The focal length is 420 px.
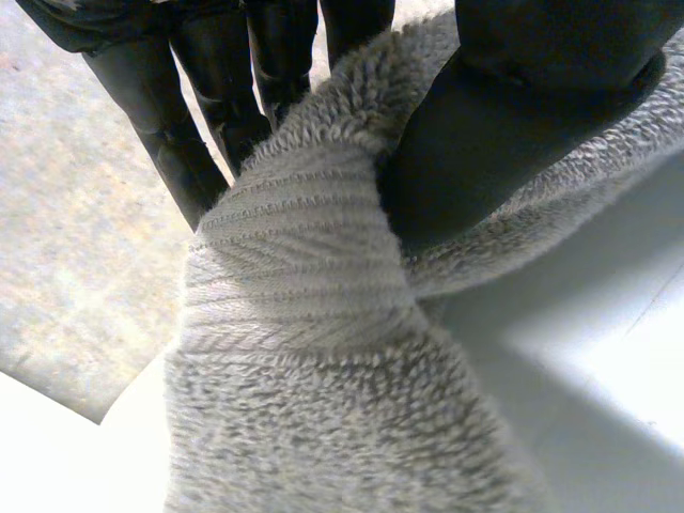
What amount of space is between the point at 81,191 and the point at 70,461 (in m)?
0.350

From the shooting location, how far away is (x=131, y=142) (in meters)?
0.570

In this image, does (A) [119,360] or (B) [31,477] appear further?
(A) [119,360]

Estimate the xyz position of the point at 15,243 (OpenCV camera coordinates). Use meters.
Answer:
(-0.433, -0.022, 0.549)

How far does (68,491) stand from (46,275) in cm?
27.7

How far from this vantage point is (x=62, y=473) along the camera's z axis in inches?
19.83

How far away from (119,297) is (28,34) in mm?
348

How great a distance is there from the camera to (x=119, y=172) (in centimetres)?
57.3

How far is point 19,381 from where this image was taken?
0.585 metres

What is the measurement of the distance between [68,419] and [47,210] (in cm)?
29.5

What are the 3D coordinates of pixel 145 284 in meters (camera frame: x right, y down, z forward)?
(-0.292, 0.037, 0.620)

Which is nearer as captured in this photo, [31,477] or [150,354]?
[31,477]

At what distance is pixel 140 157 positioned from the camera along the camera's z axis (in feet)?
1.898

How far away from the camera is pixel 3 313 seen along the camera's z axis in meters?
0.562

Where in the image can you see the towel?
(322, 374)

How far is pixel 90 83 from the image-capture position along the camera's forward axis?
0.537 meters

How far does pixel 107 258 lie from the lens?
0.592 m
